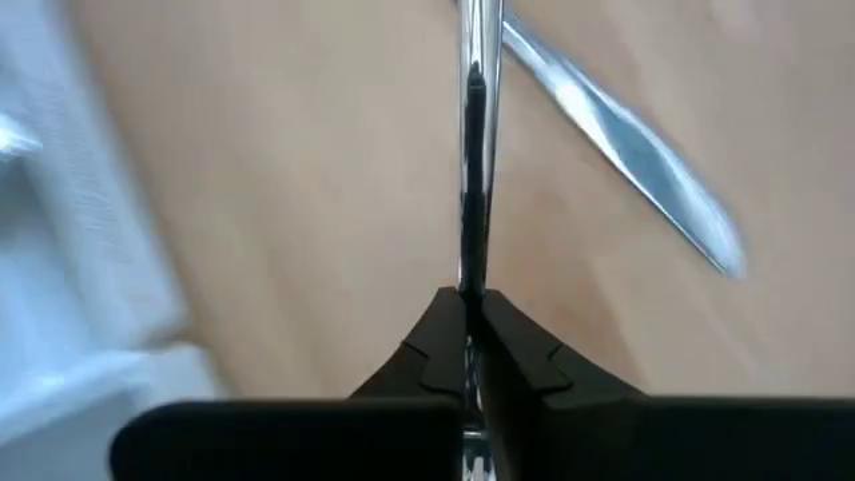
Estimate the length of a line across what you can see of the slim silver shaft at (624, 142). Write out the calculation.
Real span ≈ 1.9 cm
Edge pixels: (609, 158), (644, 123)
Apparent span = √((644 − 609)² + (158 − 123)²) = 49 px
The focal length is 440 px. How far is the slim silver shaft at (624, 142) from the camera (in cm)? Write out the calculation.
Depth = focal length × real span ÷ apparent span = 440 × 1.9 ÷ 49 = 17.1 cm
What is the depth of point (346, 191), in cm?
20.3
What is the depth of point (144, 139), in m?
0.23
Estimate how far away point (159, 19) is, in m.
0.22
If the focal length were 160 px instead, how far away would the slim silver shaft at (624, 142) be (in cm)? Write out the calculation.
Depth = focal length × real span ÷ apparent span = 160 × 1.9 ÷ 49 = 6.2 cm
